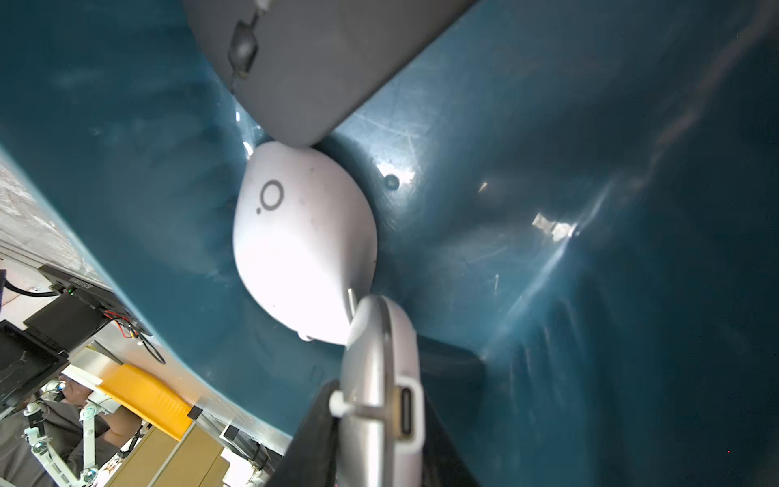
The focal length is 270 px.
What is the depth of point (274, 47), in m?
0.069
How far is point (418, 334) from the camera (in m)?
0.164
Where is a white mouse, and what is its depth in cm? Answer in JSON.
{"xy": [304, 230], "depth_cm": 9.8}
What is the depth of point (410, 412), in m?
0.062
